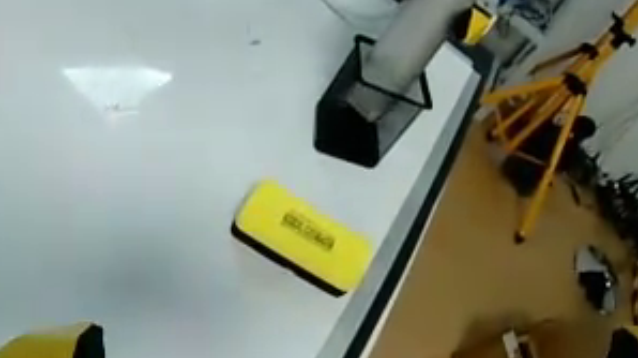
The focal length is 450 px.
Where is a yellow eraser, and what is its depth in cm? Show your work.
Pixel: (330, 256)
Edges: (244, 203), (362, 276)
Size in pixels = √((362 − 244)² + (276 − 203)²) = 139 px
Physical size ≈ 11.1 cm
Distance from the camera = focal length × physical size ÷ size in pixels = 450 × 11.1 ÷ 139 = 35.9 cm
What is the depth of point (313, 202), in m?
0.41
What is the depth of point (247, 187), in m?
0.38
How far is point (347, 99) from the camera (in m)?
0.44
